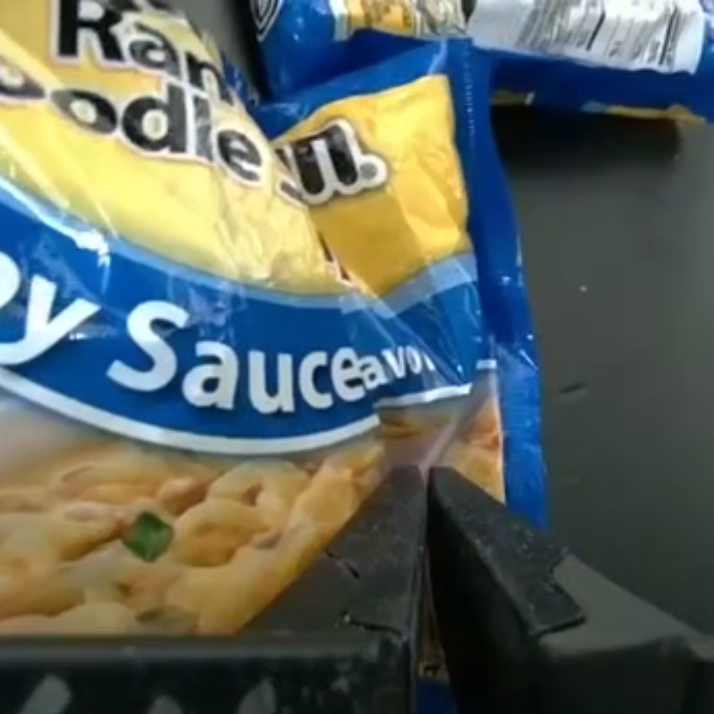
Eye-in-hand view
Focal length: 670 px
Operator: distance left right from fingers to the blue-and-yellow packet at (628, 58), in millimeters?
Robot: right by 47
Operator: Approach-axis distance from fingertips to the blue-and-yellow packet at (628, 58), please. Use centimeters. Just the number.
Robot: 6.4
